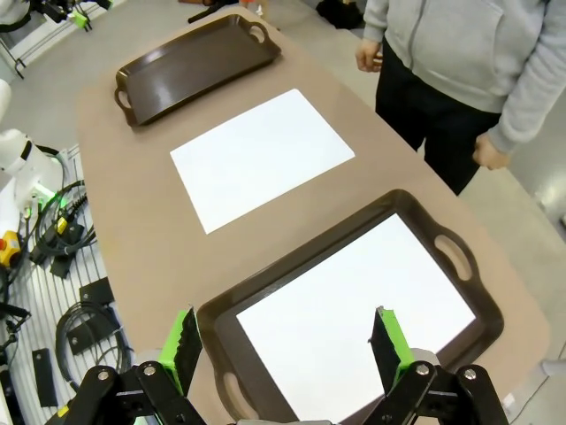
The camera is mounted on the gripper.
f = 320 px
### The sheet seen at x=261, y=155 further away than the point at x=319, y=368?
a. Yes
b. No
a.

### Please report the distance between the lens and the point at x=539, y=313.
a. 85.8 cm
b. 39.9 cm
b.

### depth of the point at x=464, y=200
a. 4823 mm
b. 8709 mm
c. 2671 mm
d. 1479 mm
d.

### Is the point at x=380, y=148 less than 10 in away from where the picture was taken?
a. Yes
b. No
b.

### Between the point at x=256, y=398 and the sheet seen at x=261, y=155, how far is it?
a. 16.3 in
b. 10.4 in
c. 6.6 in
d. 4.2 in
a.

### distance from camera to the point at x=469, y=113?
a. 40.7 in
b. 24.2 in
b.

